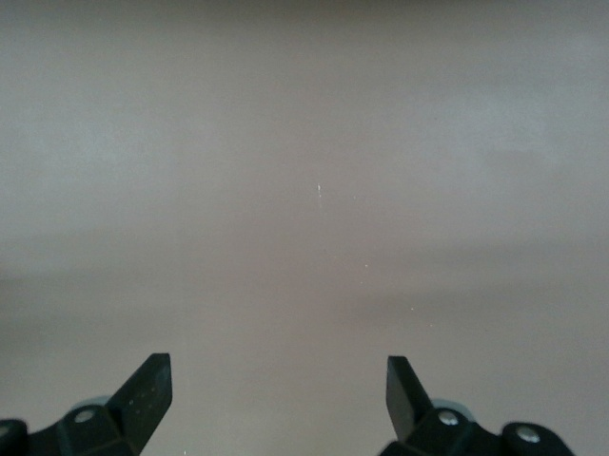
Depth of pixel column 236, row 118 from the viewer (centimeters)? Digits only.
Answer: 52.4
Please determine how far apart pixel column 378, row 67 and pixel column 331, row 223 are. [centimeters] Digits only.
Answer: 23.3
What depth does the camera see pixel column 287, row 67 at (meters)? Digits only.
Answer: 0.519
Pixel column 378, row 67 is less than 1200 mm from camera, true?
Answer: yes
